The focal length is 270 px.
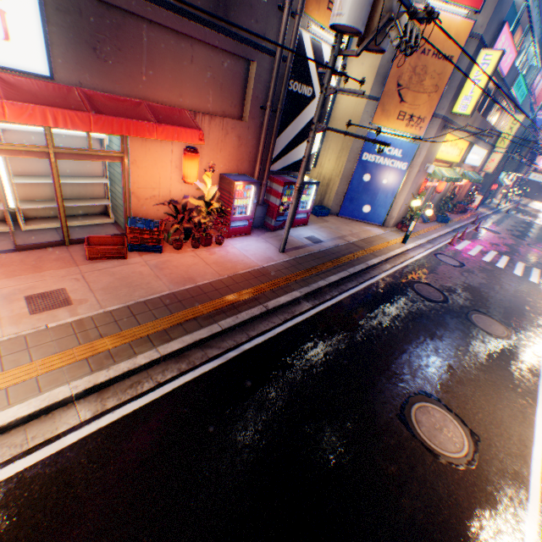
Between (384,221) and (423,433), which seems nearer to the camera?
(423,433)

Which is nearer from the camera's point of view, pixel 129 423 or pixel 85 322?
pixel 129 423

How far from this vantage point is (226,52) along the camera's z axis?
774 centimetres

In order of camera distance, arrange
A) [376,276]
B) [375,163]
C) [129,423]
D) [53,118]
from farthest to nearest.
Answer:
[375,163], [376,276], [53,118], [129,423]

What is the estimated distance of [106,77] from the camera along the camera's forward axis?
6.25 metres

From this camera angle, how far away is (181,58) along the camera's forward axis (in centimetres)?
706

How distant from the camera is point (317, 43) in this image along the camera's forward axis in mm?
9062

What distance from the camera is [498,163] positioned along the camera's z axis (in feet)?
97.0

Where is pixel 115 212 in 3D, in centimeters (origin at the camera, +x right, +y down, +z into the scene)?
(-519, -194, 905)

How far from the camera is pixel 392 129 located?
1303 cm

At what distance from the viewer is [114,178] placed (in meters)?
8.38

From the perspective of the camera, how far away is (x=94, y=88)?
6.21m

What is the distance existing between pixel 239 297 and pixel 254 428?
322cm

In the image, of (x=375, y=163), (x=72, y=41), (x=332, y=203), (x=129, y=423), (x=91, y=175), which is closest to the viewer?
(x=129, y=423)

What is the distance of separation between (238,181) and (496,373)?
910 cm

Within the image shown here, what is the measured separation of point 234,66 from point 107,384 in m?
8.89

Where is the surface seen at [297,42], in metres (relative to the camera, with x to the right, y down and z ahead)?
(0.84, -7.21, 8.56)

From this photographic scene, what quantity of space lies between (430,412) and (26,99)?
32.3 feet

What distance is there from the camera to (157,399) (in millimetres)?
4551

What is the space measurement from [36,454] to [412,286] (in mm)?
10988

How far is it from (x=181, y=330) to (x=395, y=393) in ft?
15.5

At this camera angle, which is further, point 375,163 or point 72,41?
point 375,163

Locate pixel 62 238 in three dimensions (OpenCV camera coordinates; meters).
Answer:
(-5.84, -0.91, 7.59)
